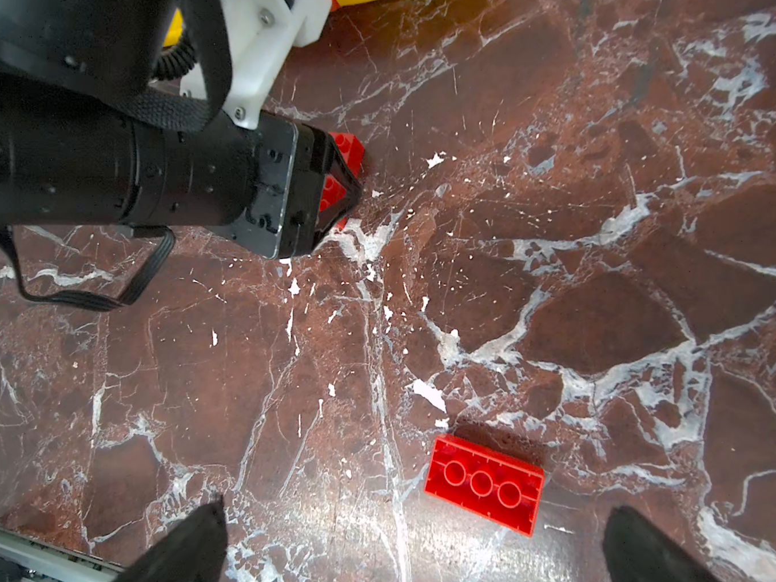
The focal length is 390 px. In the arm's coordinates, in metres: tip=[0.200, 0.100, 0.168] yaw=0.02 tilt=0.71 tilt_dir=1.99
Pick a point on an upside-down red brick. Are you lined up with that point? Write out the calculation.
Upside-down red brick: at (484, 485)
Spot straight below the gripper: (492, 434)
Gap right in the picture ≈ -0.003 m
Gap up in the picture ≈ -0.024 m
Picture right, in the arm's axes = (cos(yaw), sin(yaw)) = (cos(0.02), sin(0.02)) = (1.000, 0.020)
Picture up, in the arm's axes = (-sin(yaw), cos(yaw)) = (-0.020, 1.000)
Move = gap right * picture right + gap up * picture up = -0.003 * (1.000, 0.020) + (-0.024) * (-0.020, 1.000) = (-0.003, -0.024) m
New position = tip + move = (0.200, 0.100) + (-0.003, -0.024) = (0.197, 0.076) m
Length of the move = sqrt((-0.003)^2 + (-0.024)^2) = 0.024 m
Lined up (within 0.02 m)? 0.024 >= 0.02, so no
